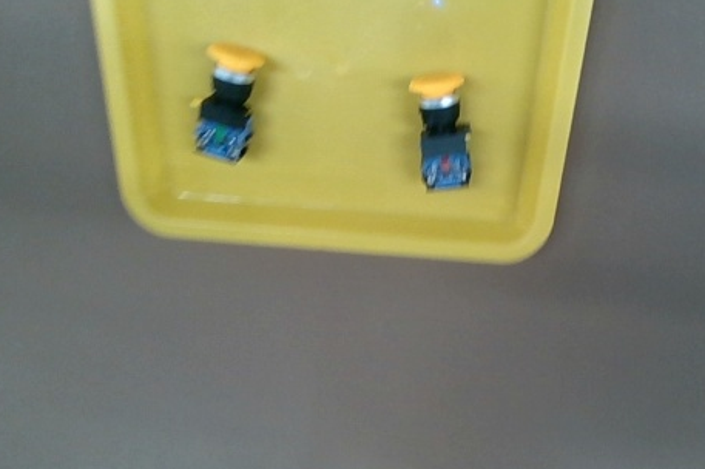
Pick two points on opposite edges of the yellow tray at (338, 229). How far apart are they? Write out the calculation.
Actual size ≈ 33.5 cm
Edges: (104, 87), (577, 87)
Apparent size = 577 − 104 = 473 px
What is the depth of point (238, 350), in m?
0.550
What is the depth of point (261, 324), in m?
0.537
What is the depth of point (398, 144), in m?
0.459
